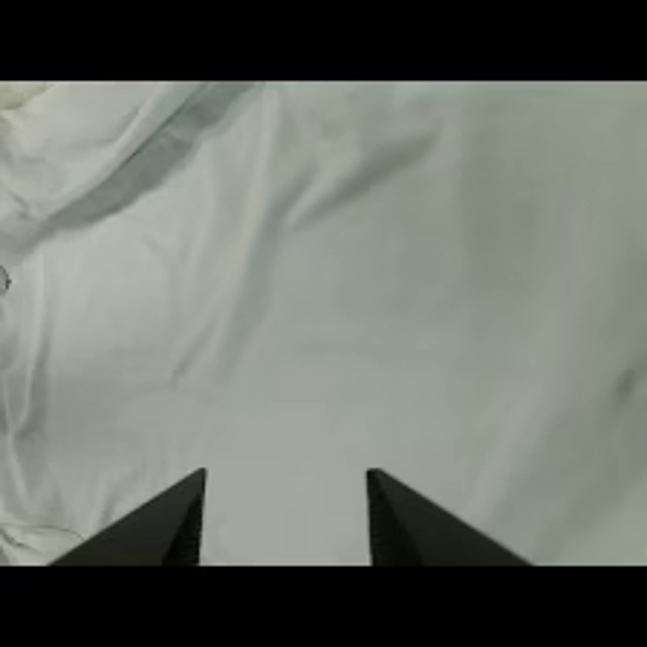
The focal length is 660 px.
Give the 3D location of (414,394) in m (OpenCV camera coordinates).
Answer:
(0.065, 0.017, 0.322)

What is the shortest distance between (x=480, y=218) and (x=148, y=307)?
247mm

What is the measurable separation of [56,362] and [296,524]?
0.273 meters

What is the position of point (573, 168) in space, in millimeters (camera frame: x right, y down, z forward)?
(117, -76, 265)

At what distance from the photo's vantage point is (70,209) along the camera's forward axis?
524 millimetres

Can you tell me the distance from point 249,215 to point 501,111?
15.6 cm

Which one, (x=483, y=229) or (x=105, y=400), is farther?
(x=105, y=400)

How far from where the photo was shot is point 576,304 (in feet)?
0.876

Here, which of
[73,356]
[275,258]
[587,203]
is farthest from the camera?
[73,356]

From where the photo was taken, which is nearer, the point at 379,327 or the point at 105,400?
the point at 379,327

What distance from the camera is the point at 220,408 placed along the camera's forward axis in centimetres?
41.5

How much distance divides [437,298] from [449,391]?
0.143 feet

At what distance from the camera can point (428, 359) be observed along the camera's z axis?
12.40 inches

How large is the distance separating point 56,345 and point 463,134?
37.6cm

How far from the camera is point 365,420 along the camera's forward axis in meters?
0.342

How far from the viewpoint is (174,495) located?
17.2cm

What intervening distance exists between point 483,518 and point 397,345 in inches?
3.57

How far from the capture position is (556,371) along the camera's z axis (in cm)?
27.5

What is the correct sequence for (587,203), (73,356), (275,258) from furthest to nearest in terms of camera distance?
1. (73,356)
2. (275,258)
3. (587,203)

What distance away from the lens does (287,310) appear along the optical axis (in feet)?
1.232

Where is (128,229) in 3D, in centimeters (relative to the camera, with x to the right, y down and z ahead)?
(-10.9, -9.3, 47.3)

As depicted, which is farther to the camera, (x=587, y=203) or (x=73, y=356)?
(x=73, y=356)

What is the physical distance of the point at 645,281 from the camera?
9.85 inches
